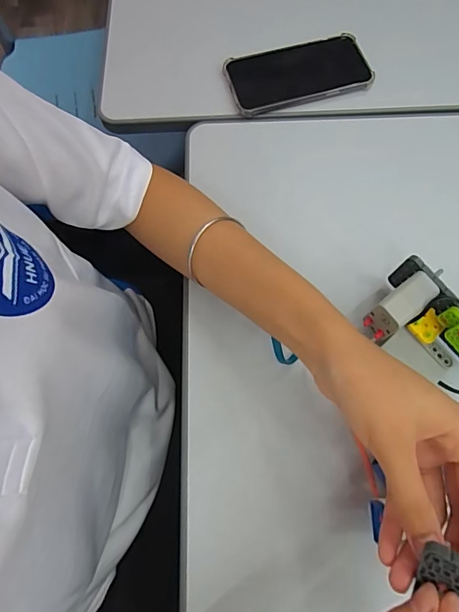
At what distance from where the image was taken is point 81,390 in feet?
0.984

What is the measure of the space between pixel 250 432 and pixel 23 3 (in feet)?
5.590

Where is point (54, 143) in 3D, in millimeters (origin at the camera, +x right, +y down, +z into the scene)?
(-117, -113, 281)

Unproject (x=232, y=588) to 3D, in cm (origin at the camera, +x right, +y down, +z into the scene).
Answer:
(0.6, 19.6, 34.5)

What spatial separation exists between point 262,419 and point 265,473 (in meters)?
0.040

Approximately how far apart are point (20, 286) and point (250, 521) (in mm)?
247

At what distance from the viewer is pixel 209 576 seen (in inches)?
13.78

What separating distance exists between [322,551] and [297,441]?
0.075 meters

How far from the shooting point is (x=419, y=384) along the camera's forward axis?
250 mm

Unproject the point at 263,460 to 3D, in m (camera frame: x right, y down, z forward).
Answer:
(0.031, 0.119, 0.366)

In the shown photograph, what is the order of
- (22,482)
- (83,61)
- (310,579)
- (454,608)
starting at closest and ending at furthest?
1. (454,608)
2. (22,482)
3. (310,579)
4. (83,61)

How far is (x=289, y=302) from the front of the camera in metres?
0.287

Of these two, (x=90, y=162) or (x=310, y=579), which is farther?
(x=310, y=579)

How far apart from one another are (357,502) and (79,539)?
0.204 m

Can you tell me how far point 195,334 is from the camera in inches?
15.12

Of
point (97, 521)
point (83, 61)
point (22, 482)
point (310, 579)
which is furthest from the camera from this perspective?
point (83, 61)

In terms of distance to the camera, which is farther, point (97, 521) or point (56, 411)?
point (97, 521)

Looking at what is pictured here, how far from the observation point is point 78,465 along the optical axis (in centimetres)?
31.8

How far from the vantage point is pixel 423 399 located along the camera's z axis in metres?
0.246

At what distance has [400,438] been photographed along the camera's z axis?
0.238 meters

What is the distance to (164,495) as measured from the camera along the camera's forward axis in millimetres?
490

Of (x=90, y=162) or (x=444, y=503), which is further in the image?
(x=90, y=162)

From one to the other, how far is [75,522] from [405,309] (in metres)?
0.277
